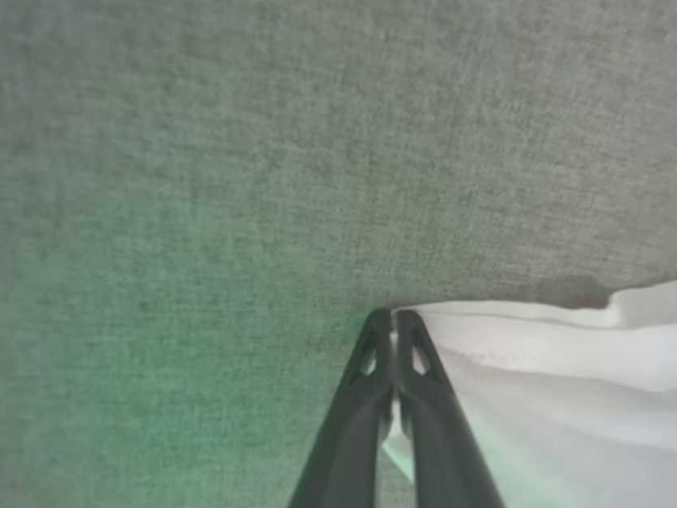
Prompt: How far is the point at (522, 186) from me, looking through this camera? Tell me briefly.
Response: 8.2 cm from the camera.

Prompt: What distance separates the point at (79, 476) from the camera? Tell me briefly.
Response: The point at (79, 476) sits about 10.4 cm away.

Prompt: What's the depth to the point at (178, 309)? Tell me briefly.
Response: Around 9.1 cm.

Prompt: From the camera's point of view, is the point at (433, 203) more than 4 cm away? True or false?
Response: true

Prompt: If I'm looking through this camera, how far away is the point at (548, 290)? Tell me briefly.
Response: About 8.9 cm.

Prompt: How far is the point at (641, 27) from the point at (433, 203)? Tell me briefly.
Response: Straight line: 5.7 cm.

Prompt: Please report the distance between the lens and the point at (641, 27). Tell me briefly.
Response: About 7.2 cm from the camera.

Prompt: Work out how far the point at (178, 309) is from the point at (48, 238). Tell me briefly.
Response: About 2.8 cm, straight-line.

